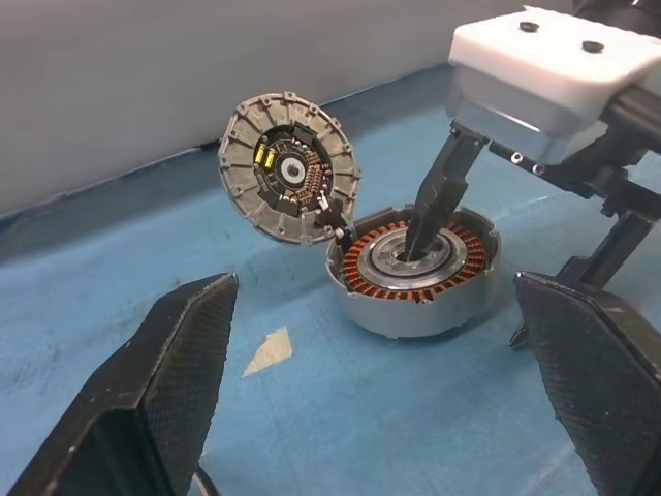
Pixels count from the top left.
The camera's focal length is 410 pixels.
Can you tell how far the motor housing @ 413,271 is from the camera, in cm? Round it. around 21 cm
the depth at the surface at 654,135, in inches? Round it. around 4 in
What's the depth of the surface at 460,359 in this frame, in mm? around 190 mm
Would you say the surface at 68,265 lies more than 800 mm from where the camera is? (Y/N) N
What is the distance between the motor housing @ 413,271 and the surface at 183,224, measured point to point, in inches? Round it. around 10 in
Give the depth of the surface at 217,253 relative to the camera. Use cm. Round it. around 33 cm
